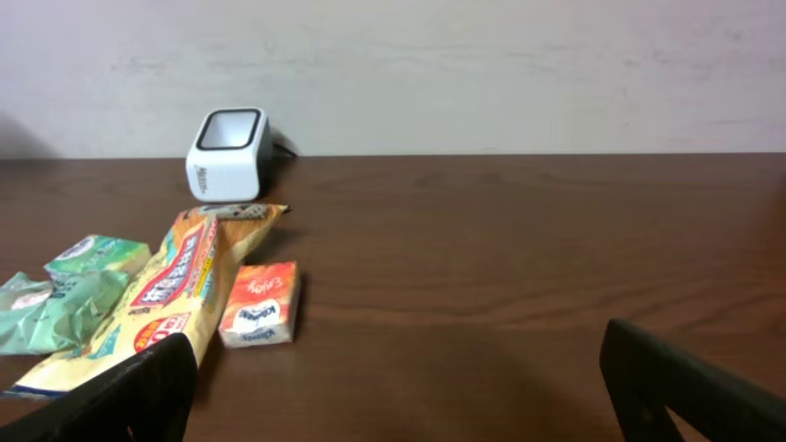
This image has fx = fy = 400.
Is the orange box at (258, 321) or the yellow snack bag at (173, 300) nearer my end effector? The orange box is closer.
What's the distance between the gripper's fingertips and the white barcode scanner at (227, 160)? Something like 44.3 centimetres.
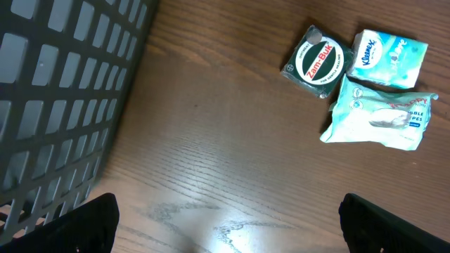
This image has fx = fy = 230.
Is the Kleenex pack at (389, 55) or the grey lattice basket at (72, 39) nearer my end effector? The grey lattice basket is closer.
